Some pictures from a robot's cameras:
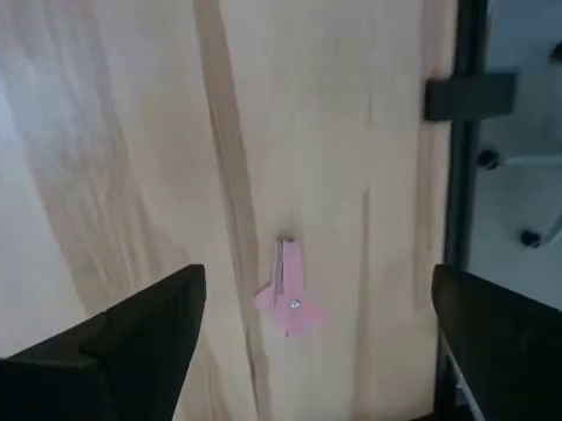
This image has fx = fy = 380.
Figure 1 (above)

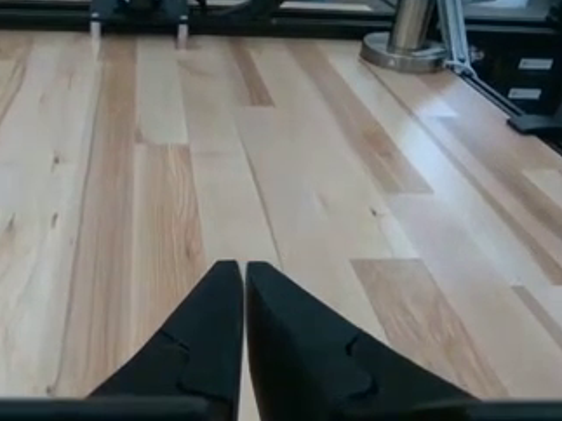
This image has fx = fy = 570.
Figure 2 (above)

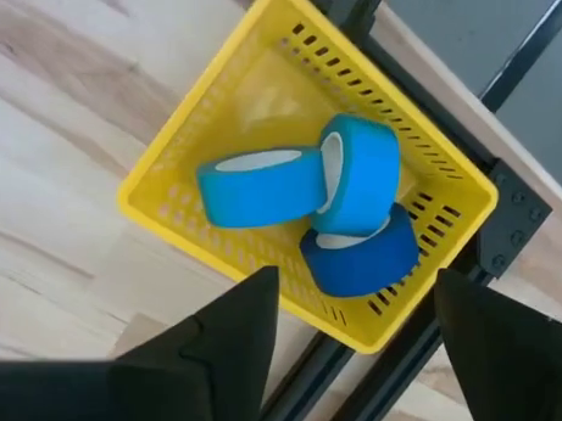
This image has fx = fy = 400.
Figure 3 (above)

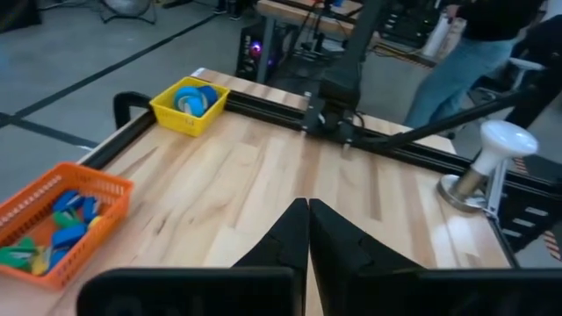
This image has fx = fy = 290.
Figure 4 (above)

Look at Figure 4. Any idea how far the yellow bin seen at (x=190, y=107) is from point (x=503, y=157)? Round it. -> 24 inches
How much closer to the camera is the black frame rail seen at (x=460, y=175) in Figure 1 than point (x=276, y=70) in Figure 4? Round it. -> 95 inches
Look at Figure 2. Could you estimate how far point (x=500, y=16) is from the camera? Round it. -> 33 inches
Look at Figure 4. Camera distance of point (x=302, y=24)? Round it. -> 69 inches
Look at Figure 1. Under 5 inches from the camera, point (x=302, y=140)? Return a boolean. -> false
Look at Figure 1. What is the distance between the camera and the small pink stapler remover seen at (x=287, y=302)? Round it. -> 10 inches
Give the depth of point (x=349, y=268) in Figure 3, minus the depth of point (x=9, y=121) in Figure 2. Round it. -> -10 inches
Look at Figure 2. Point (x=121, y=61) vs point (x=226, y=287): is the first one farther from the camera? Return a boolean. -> true
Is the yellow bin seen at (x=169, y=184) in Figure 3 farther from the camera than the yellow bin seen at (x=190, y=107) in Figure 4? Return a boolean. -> false
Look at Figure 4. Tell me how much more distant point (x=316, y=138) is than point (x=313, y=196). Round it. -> 6 inches
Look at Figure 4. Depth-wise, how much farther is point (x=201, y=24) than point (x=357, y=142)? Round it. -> 122 inches
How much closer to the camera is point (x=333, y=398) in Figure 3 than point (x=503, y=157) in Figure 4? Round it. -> 10 inches
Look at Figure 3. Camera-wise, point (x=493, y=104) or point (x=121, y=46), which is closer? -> point (x=121, y=46)
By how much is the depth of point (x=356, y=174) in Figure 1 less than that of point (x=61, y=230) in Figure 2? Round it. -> 4 inches
